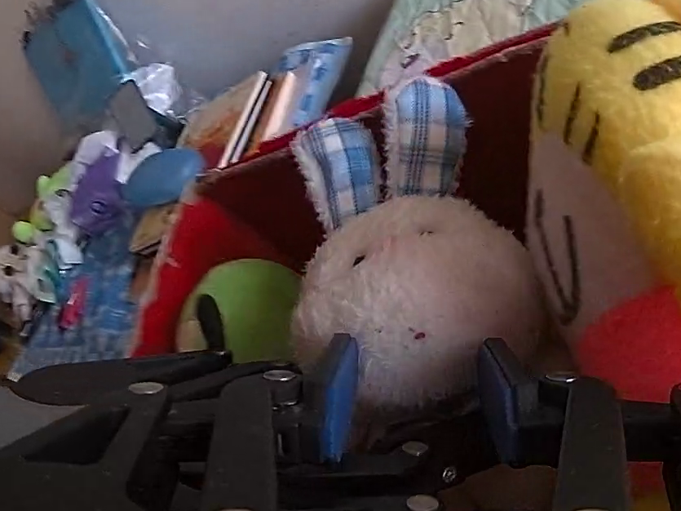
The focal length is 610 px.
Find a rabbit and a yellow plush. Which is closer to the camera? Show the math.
Rabbit: at (415, 273), depth ~ 16.0 cm
Yellow plush: at (669, 158), depth ~ 11.4 cm
Compare the depths: 11.4 < 16.0
Closer to the camera: yellow plush
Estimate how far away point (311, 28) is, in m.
0.77
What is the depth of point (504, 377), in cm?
11.4
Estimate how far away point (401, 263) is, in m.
0.16
